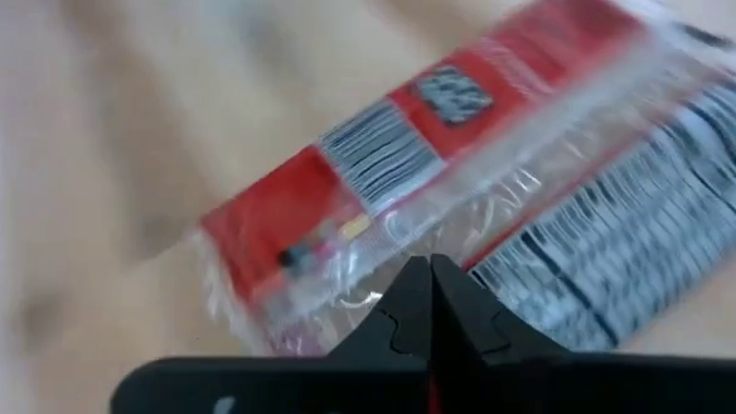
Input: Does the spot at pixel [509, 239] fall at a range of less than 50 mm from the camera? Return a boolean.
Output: False
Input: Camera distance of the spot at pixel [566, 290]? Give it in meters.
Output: 0.107 m
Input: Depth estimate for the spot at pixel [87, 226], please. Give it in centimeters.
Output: 15.1 cm
